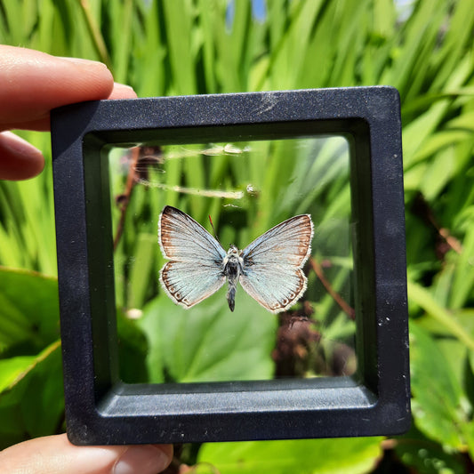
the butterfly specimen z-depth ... 12 cm
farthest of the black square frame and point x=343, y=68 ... point x=343, y=68
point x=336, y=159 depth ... 12 cm
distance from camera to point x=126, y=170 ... 12 cm
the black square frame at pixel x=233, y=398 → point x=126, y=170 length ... 5 cm
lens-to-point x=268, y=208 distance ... 12 cm
